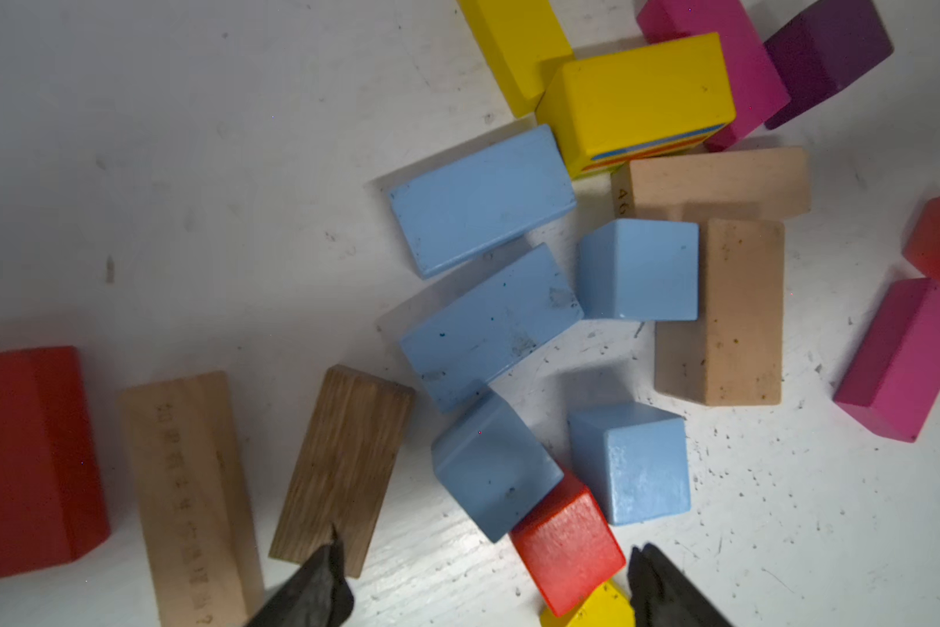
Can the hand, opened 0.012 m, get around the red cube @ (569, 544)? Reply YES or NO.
NO
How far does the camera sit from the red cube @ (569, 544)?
12.4 cm
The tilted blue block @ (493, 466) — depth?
11.9 cm
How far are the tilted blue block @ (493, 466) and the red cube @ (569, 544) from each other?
3.5 cm
